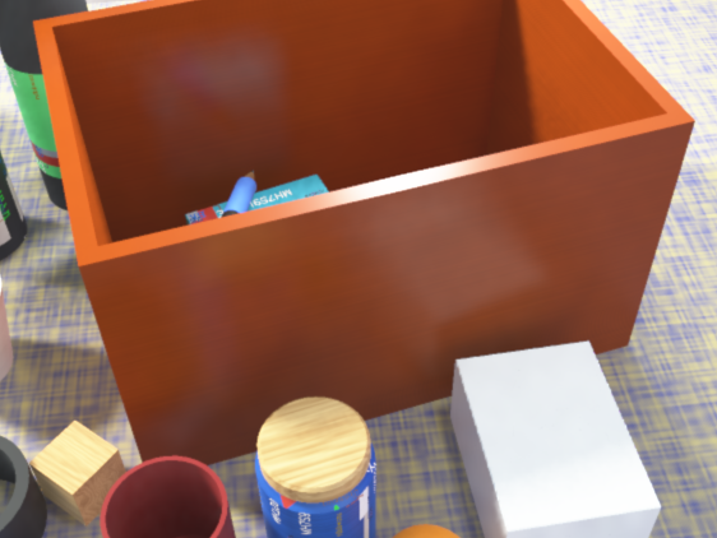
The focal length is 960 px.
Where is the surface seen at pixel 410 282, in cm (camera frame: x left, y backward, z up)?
(-3.3, -61.6, -0.9)

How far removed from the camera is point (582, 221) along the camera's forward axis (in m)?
0.630

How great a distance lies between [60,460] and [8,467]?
46 mm

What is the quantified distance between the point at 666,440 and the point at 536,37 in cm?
32.1

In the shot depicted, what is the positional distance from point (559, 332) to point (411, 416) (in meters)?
0.126

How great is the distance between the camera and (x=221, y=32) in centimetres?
73.1

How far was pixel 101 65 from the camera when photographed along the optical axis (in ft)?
2.353

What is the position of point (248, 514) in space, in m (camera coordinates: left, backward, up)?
(0.076, -0.657, -0.169)

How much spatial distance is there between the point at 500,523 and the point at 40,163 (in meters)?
0.515

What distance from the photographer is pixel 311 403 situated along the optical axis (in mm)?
566

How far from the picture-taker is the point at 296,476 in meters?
0.531

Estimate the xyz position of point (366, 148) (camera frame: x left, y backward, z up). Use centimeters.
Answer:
(-0.7, -85.9, 10.8)

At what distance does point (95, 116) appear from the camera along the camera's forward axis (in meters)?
0.746

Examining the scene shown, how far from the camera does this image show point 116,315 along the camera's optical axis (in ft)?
1.811

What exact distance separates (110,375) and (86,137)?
18.9 centimetres

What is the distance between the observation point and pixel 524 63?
784 mm

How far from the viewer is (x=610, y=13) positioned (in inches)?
42.95
